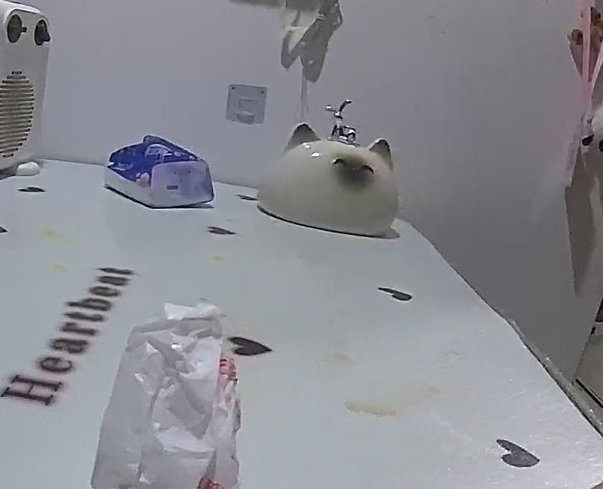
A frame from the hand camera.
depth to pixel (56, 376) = 11.7 inches
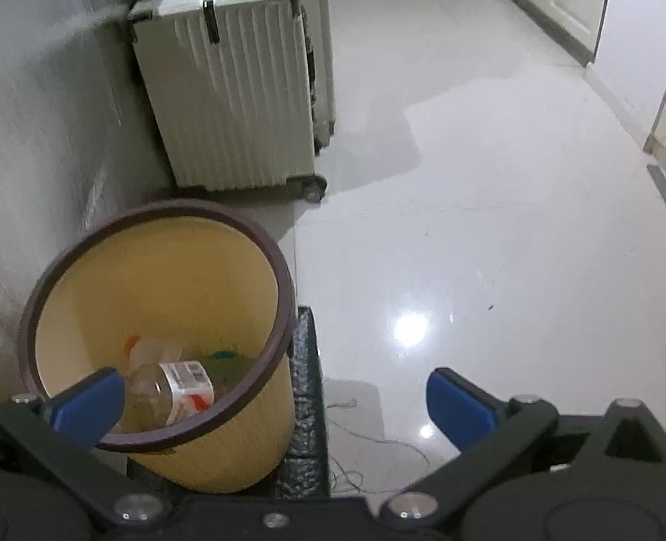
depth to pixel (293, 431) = 21.4 inches
